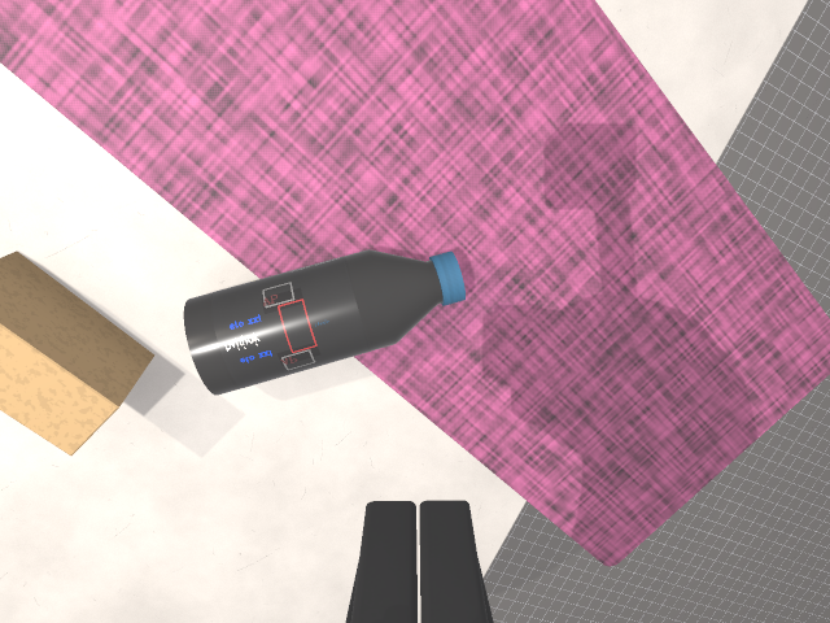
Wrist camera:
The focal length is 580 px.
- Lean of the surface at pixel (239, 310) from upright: 44°
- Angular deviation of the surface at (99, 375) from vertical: 0°
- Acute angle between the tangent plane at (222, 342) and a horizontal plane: 17°
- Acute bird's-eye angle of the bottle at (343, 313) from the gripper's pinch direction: 13°
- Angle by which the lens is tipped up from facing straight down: 20°
